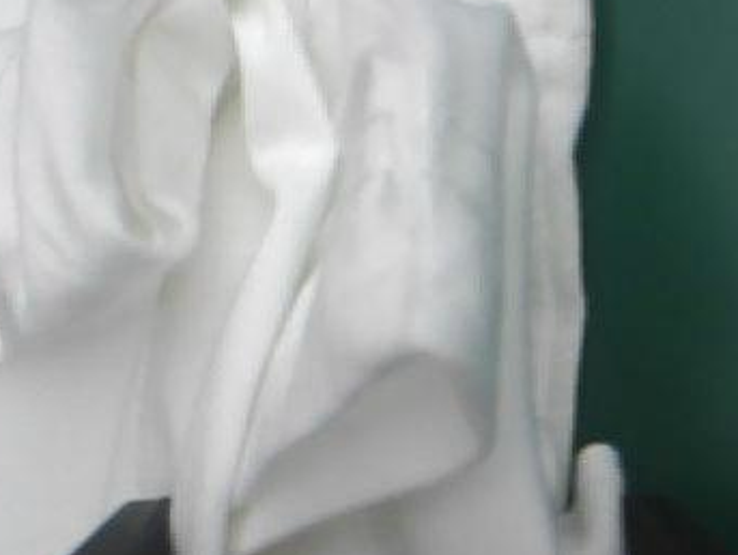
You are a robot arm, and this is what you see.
the spot at (x=334, y=44) distance from lens	111 mm
range the spot at (x=147, y=547) to the spot at (x=123, y=13)	53 mm
camera depth of the spot at (x=336, y=33)	111 mm
the spot at (x=147, y=547) depth (from camera)	105 mm
